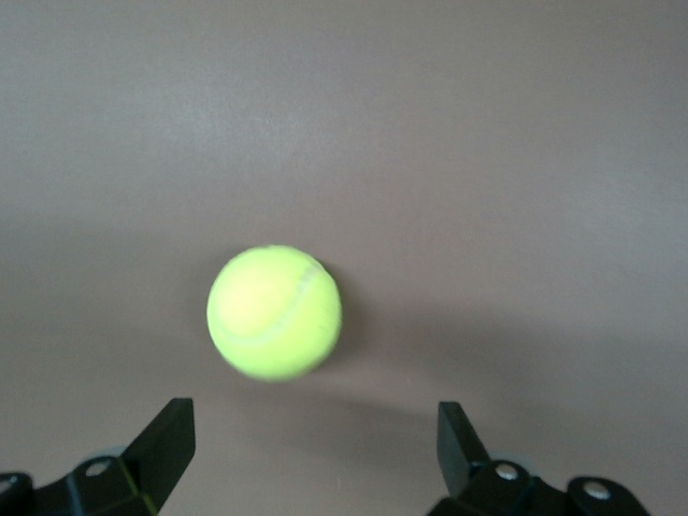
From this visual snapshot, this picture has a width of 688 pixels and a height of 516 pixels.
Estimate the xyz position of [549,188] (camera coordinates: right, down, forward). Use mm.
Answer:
(125, -44, 254)

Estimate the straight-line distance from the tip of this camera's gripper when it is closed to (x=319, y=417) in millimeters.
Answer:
114

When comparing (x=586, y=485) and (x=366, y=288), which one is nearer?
(x=586, y=485)

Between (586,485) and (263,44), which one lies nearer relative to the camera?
(586,485)

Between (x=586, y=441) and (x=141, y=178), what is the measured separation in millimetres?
330

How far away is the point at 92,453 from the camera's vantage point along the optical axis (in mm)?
274

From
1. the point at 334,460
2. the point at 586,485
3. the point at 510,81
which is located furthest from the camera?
the point at 334,460

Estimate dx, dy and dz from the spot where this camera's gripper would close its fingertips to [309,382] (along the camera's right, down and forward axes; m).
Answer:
(-0.013, 0.019, 0.104)

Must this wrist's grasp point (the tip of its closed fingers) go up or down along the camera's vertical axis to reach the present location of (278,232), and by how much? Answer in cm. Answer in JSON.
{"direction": "up", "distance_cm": 7.7}

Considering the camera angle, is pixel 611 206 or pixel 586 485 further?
pixel 611 206

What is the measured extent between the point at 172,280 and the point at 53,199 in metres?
0.091

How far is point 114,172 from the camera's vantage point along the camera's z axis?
0.259 metres

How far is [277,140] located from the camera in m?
0.255

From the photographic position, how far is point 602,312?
0.852ft

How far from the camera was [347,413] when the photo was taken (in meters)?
0.269

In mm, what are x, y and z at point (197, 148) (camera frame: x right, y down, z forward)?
(-92, -69, 256)

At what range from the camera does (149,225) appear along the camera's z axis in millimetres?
261

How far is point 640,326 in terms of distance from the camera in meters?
0.260

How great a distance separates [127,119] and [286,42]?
109 mm

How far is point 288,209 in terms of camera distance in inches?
10.17

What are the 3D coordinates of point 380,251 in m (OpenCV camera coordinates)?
(0.021, -0.005, 0.259)

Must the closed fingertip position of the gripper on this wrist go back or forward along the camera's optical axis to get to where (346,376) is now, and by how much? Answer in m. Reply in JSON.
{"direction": "forward", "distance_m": 0.103}

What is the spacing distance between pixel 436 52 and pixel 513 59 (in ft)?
0.151

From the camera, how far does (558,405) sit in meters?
0.266

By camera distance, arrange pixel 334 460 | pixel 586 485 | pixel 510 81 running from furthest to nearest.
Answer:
pixel 334 460
pixel 510 81
pixel 586 485

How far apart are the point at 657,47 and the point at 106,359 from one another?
0.391 metres

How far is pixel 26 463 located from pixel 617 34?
46.4 centimetres
